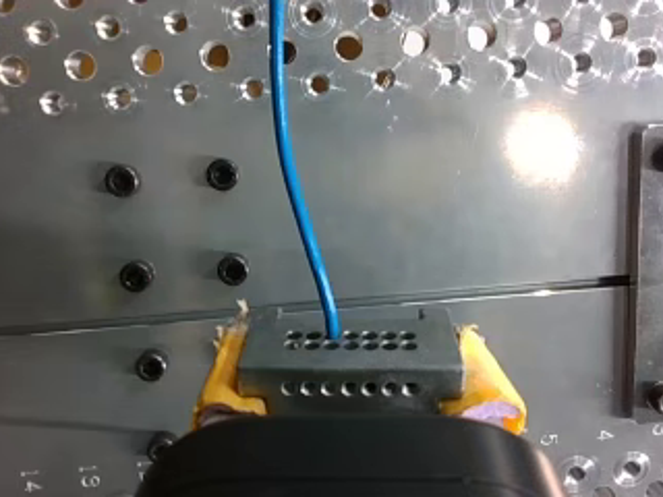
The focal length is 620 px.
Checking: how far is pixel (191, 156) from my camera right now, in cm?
~19.5 centimeters.
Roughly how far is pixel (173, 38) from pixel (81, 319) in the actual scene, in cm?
~9.4 centimeters.
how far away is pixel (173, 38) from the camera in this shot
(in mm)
~188 millimeters.
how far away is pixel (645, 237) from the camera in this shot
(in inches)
~7.9 inches.
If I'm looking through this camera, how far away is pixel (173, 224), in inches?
~7.8 inches.
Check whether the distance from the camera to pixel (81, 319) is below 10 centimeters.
No.
